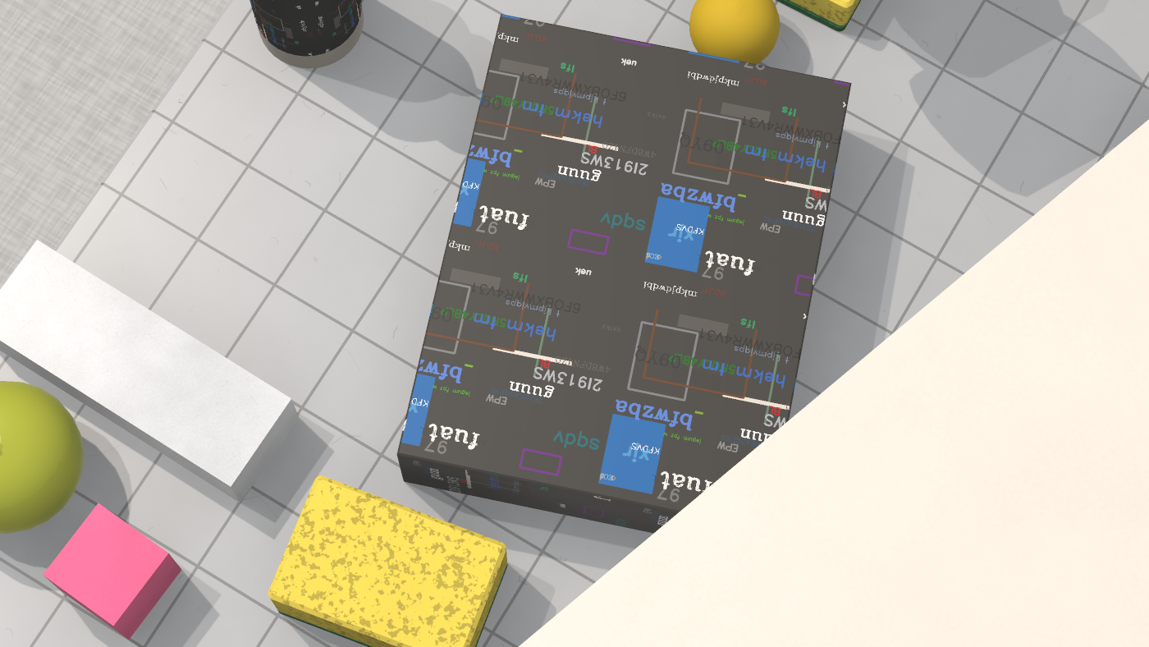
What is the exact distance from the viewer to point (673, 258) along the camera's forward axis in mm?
1023

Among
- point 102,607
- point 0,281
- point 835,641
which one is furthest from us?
point 0,281

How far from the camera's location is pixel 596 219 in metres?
1.028

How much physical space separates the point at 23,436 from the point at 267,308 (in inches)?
5.35

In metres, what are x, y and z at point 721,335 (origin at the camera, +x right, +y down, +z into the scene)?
(0.065, 0.005, 1.013)

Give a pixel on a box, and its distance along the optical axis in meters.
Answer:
(621, 275), 1.021 meters

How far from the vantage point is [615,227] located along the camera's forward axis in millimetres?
1027

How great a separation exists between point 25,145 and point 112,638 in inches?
33.96

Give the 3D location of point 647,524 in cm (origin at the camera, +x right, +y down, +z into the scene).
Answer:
(3.3, 8.9, 102.6)

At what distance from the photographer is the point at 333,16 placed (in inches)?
41.74

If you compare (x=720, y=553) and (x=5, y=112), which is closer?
(x=720, y=553)

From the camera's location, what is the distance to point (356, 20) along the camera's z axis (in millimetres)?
1091

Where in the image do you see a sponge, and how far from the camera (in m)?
(386, 572), 0.994 m

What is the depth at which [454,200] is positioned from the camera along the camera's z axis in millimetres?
1087

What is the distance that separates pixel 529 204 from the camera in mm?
1030

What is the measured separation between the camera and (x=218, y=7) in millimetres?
1846

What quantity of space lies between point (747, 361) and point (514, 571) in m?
0.142

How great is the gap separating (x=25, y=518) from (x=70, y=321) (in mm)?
92
